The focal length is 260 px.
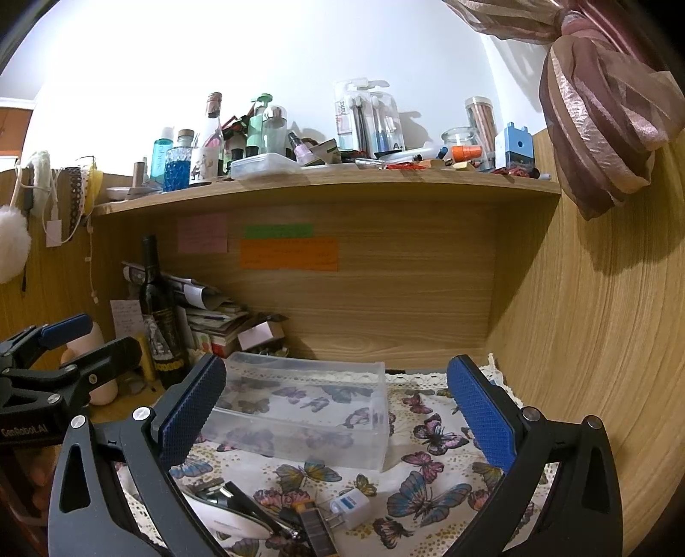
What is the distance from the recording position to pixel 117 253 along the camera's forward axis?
42.6 cm

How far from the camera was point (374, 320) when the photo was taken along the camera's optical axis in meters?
0.523

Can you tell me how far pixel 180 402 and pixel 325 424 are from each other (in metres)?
0.333

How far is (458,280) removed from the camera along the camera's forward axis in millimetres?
481

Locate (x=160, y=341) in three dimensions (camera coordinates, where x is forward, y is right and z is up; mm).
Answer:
(385, -308, -100)

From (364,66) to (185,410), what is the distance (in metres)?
0.639

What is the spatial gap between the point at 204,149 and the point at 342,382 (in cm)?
45.3

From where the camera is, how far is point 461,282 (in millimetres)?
481

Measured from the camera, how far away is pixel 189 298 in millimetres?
441

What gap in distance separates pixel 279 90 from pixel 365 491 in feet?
2.371

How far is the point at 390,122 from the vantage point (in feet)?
1.332

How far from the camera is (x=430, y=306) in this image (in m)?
0.500

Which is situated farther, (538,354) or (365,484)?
(538,354)

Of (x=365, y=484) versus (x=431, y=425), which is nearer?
(x=365, y=484)

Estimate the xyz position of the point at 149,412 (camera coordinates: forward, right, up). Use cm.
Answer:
(6.2, -5.9, -4.1)

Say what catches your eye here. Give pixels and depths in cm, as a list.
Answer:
- white plug adapter [352, 509]: 18.3 cm
- butterfly-print cloth [428, 484]: 23.1 cm

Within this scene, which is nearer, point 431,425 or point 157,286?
point 431,425

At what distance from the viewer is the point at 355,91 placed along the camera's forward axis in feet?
1.298
